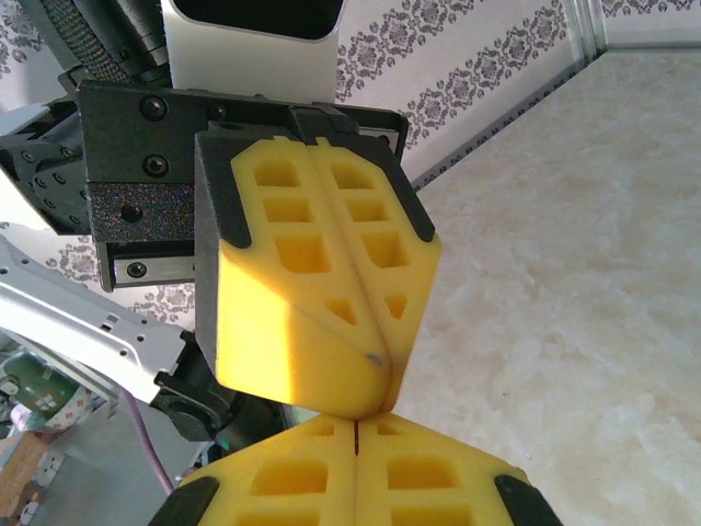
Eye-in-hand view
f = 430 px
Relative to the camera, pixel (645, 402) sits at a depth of 31.5 cm.
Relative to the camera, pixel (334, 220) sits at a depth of 9.4 cm.
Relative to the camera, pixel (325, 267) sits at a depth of 8.9 cm.
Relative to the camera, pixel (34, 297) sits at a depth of 35.6 cm.
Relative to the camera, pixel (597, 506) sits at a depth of 28.6 cm.
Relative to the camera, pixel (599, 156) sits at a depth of 53.3 cm.
